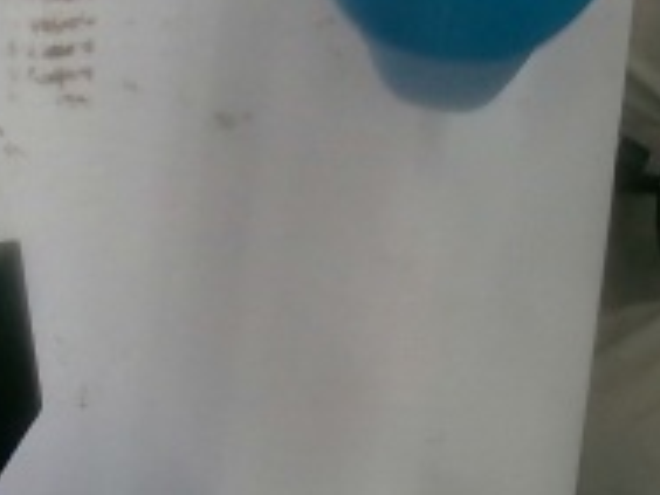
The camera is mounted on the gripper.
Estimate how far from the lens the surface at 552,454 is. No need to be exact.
13 inches
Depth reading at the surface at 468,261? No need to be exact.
13 inches
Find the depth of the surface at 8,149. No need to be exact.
13 inches
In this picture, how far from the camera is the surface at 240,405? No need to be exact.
13 inches
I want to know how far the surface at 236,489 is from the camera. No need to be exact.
13 inches
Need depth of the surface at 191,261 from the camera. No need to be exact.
13 inches
